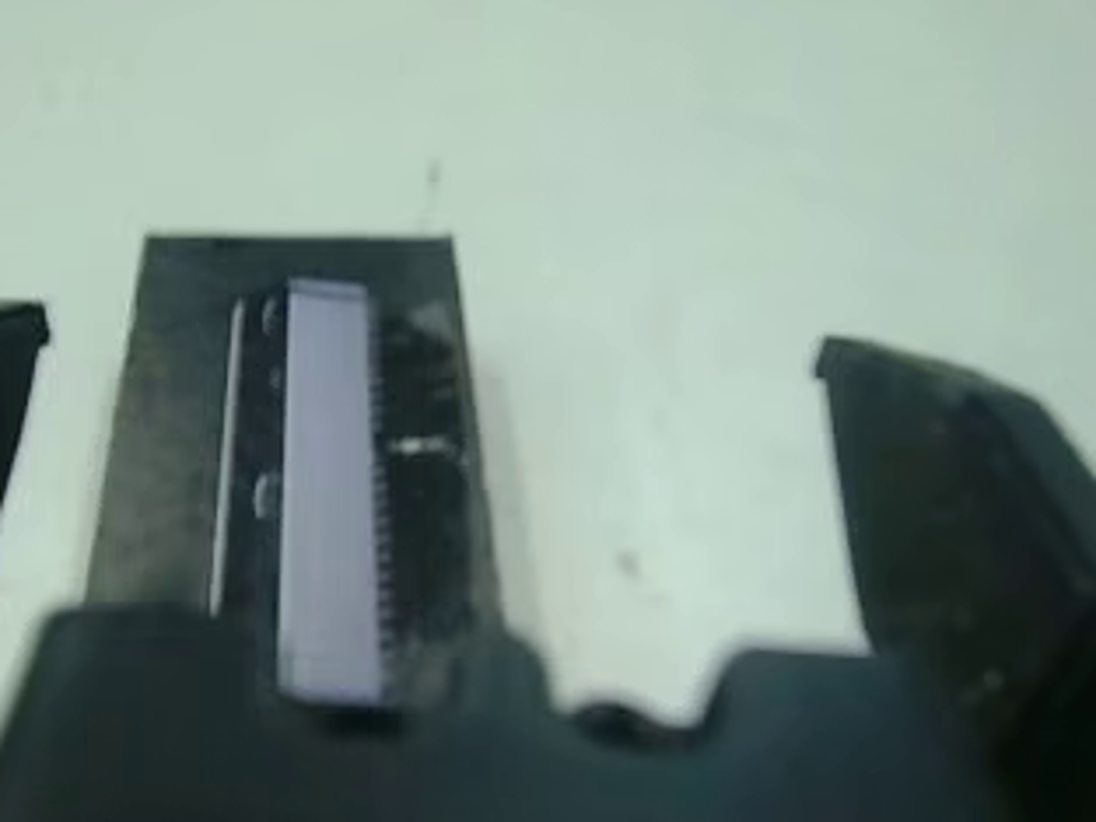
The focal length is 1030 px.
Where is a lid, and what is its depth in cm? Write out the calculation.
Position in the image: (299, 438)
Opposite edges: (108, 478), (486, 483)
Size in the image = √((486 − 108)² + (483 − 478)²) = 378 px
Actual size ≈ 5.1 cm
Distance = focal length × actual size / size in the image = 1030 × 5.1 / 378 = 13.9 cm
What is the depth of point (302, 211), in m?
0.212
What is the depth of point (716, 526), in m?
0.168
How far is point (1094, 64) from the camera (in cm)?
26.5
